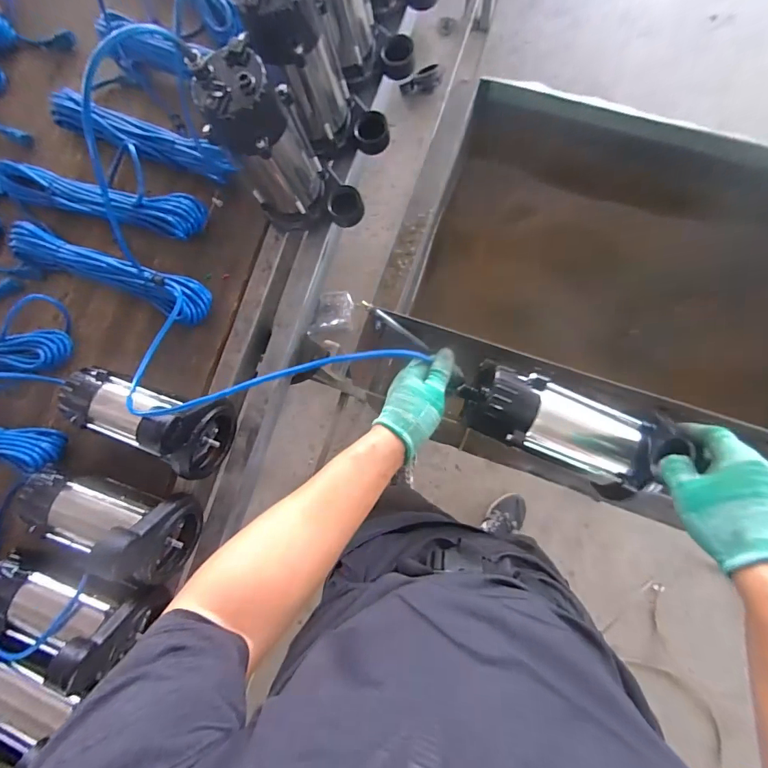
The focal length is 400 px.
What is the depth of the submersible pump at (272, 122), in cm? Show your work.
Edge pixels: (188, 49), (314, 228)
True size ≈ 29.2 cm
Apparent size = √((314 − 188)² + (228 − 49)²) = 219 px
Depth = focal length × true size / apparent size = 400 × 29.2 / 219 = 53.3 cm
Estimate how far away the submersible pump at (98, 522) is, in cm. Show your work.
Edge pixels: (15, 510), (195, 545)
True size ≈ 25.3 cm
Apparent size = √((195 − 15)² + (545 − 510)²) = 183 px
Depth = focal length × true size / apparent size = 400 × 25.3 / 183 = 55.3 cm
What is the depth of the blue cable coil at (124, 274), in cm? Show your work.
Edge pixels: (10, 232), (210, 310)
True size ≈ 35.0 cm
Apparent size = √((210 − 10)² + (310 − 232)²) = 215 px
Depth = focal length × true size / apparent size = 400 × 35.0 / 215 = 65.1 cm
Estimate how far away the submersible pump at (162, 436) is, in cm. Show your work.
Edge pixels: (58, 402), (230, 446)
True size ≈ 25.1 cm
Apparent size = √((230 − 58)² + (446 − 402)²) = 178 px
Depth = focal length × true size / apparent size = 400 × 25.1 / 178 = 56.4 cm
